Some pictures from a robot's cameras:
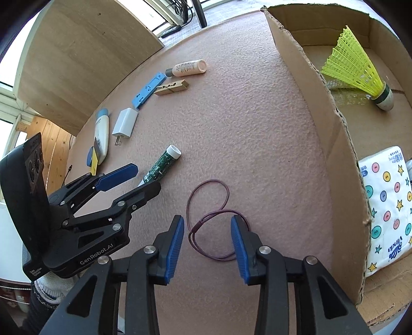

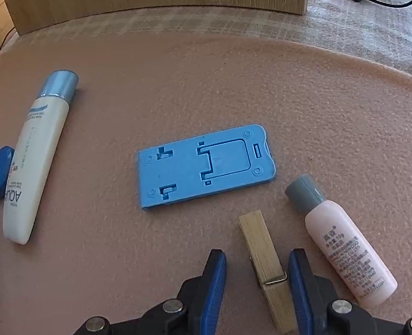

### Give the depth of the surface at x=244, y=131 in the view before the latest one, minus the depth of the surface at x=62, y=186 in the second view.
-37 millimetres

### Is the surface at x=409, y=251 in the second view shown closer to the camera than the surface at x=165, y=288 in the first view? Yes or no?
yes

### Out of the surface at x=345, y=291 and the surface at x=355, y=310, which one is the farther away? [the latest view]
the surface at x=345, y=291

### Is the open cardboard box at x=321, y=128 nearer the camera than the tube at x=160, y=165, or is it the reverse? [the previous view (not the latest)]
the open cardboard box

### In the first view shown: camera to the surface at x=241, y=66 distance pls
around 157 millimetres

